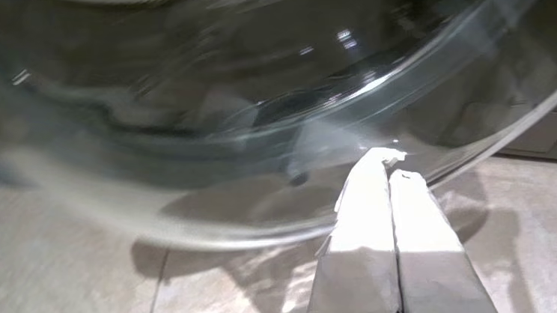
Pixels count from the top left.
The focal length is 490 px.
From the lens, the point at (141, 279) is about 74.9 centimeters away.
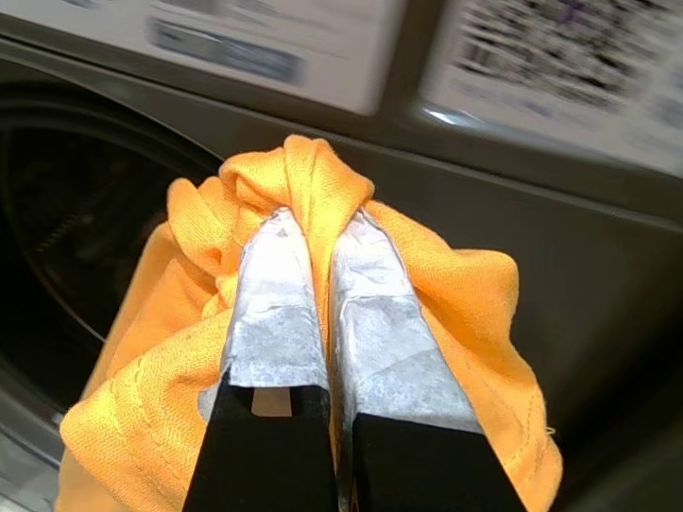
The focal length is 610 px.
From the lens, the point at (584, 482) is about 43.0 centimeters away.
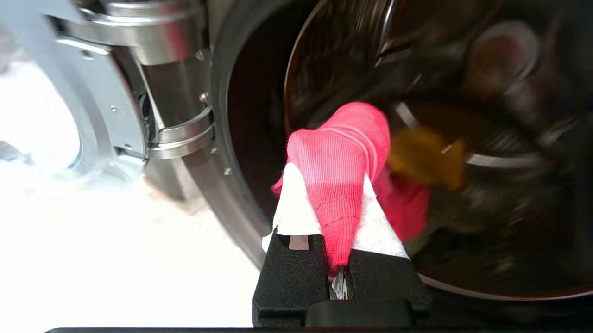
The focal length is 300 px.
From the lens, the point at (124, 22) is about 22.8 centimeters away.
